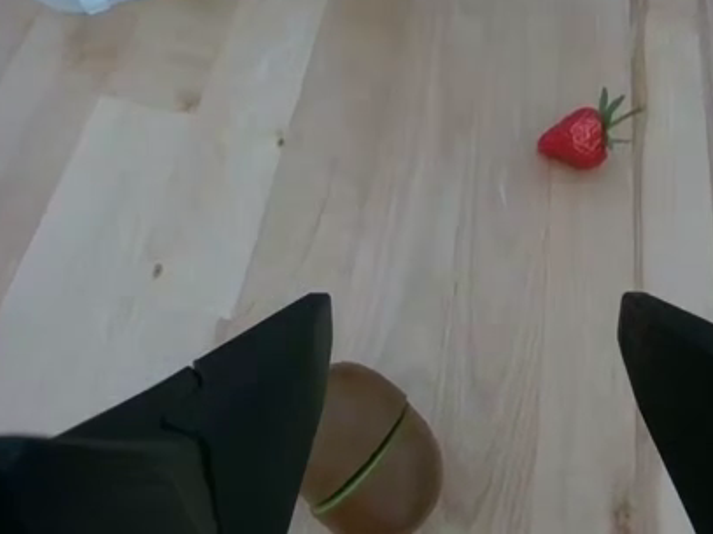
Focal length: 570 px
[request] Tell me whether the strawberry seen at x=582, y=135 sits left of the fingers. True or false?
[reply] False
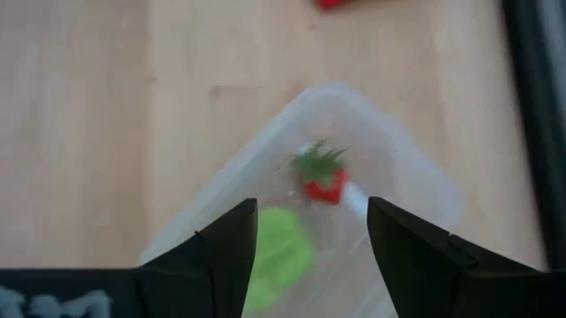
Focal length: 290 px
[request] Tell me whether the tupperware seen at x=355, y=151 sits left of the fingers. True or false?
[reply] False
